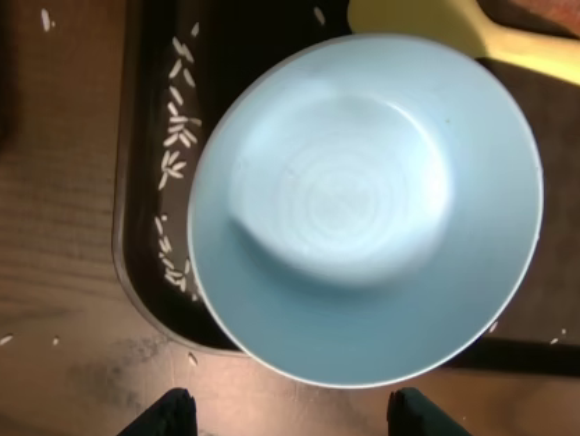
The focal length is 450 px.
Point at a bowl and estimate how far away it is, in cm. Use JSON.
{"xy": [366, 194], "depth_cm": 19.0}
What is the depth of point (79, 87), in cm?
16.5
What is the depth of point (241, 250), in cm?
18.5
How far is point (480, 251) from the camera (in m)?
0.176
